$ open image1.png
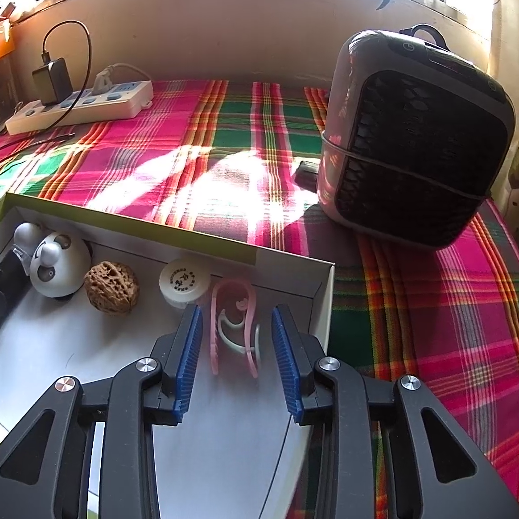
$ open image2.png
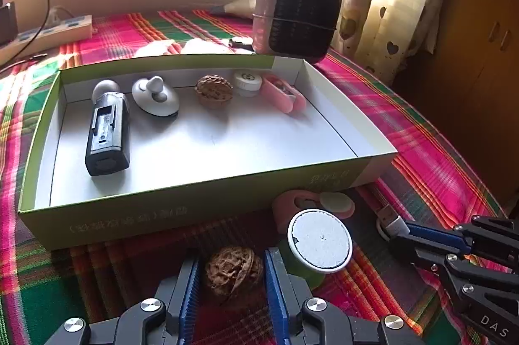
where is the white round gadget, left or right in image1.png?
left
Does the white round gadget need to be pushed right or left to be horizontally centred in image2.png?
right
